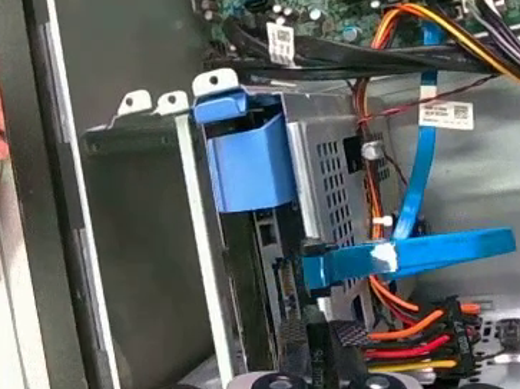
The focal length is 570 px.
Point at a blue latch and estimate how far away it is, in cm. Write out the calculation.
Pixel: (380, 256)
Opposite edges: (406, 238), (411, 274)
Size in the image = sqrt((411 - 406)^2 + (274 - 238)^2) = 36 px
Physical size ≈ 1.0 cm
Depth = focal length * physical size / size in the image = 570 * 1.0 / 36 = 15.8 cm
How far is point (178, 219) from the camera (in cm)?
29.3
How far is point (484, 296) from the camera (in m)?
0.31
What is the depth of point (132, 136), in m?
0.27
